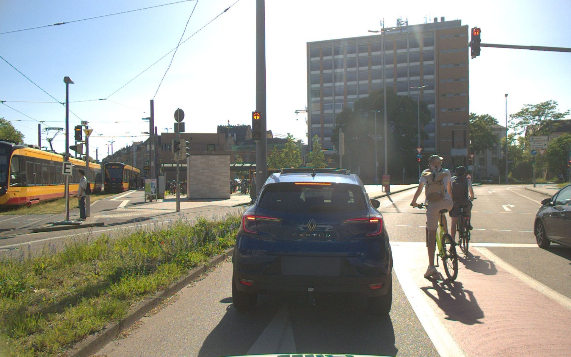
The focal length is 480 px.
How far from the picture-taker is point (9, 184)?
2389 centimetres

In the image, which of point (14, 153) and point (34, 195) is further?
point (34, 195)

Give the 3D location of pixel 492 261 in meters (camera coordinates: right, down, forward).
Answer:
(3.73, 1.50, 8.84)

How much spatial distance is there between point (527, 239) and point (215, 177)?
23.3 metres

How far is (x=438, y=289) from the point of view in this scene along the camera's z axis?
6729 millimetres

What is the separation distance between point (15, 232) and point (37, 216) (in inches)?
273

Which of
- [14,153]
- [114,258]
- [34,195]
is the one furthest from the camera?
[34,195]

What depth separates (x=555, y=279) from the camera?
7.41 m

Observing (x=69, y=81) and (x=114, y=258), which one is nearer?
(x=114, y=258)

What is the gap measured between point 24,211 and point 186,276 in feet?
68.2

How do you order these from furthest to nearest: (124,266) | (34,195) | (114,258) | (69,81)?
(34,195), (69,81), (114,258), (124,266)

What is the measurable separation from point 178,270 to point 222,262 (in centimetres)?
164

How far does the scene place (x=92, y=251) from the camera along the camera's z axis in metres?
7.75

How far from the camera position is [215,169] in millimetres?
32366

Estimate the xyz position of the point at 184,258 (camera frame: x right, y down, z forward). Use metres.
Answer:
(-1.65, 1.23, 7.50)

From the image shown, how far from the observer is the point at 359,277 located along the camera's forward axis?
4.83 m

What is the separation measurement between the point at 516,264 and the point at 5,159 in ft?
79.8

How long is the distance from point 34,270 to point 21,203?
21.4 metres

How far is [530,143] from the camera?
51060mm

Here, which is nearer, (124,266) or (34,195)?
(124,266)

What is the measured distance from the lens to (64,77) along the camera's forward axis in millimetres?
15787

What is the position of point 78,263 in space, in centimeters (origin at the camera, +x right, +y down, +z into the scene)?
(-318, 126, 723)

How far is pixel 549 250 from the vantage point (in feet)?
33.0
